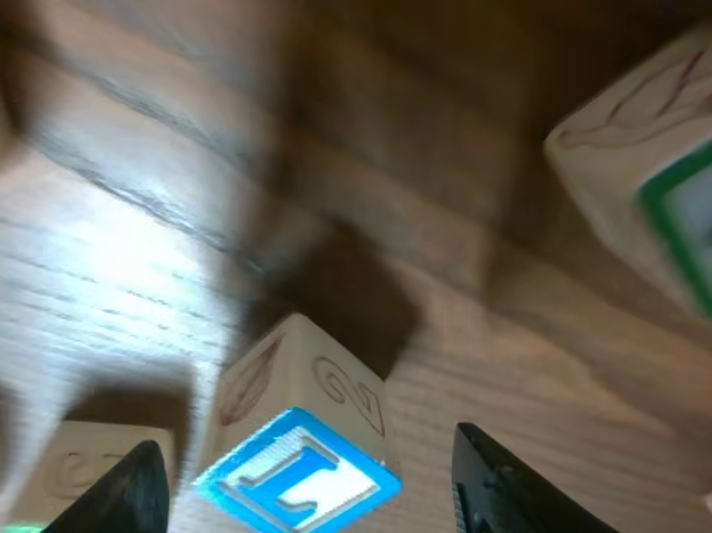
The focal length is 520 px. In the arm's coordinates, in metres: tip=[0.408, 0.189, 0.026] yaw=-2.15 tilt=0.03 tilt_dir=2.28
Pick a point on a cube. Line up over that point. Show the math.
Cube: at (300, 455)
Going straight down, the gripper lands at: (292, 467)
Offset right in the image ≈ 0.001 m
Offset up in the image ≈ 0.003 m
Image right, in the arm's axes = (cos(yaw), sin(yaw)) = (cos(-2.15), sin(-2.15)) = (-0.547, -0.837)
Image up, in the arm's axes = (-sin(yaw), cos(yaw)) = (0.837, -0.547)
Move = offset right × image right + offset up × image up = 0.001 × (-0.547, -0.837) + 0.003 × (0.837, -0.547) = (0.002, -0.002) m
Goal = tip + move = (0.408, 0.189) + (0.002, -0.002) = (0.410, 0.187) m
Length of the move = √(0.002² + (-0.002)²) = 0.003 m
Lined up before the move (within 0.02 m)? 0.003 < 0.02, so yes
